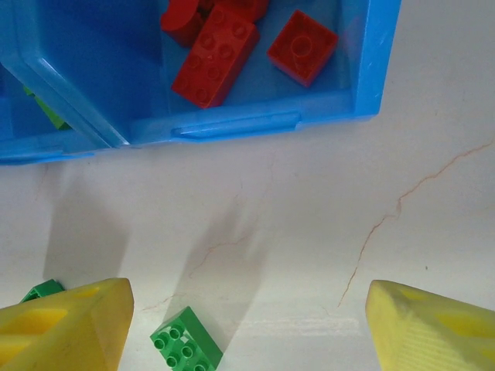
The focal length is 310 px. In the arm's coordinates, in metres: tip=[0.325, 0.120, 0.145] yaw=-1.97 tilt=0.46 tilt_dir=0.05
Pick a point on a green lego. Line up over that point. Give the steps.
Green lego: pixel (186, 349)
Going straight down, the gripper lands at: (287, 222)
Error right in the image ≈ -0.073 m
Error up in the image ≈ -0.095 m
Image right, in the arm's axes = (cos(yaw), sin(yaw)) = (cos(-1.97), sin(-1.97)) = (-0.389, -0.921)
Image up, in the arm's axes = (-sin(yaw), cos(yaw)) = (0.921, -0.389)
Move = error right × image right + error up × image up = -0.073 × (-0.389, -0.921) + (-0.095) × (0.921, -0.389) = (-0.059, 0.104) m
Goal = tip + move = (0.325, 0.120) + (-0.059, 0.104) = (0.266, 0.224) m
Distance to move = √((-0.059)² + 0.104²) = 0.120 m
Lined up before the move (within 0.02 m)? 0.120 ≥ 0.02, so no
